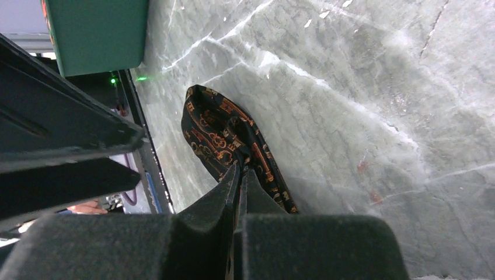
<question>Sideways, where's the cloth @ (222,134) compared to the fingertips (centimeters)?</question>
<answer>1.2 centimeters left, approximately.</answer>
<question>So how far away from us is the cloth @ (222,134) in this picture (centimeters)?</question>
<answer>Around 15.6 centimeters.</answer>
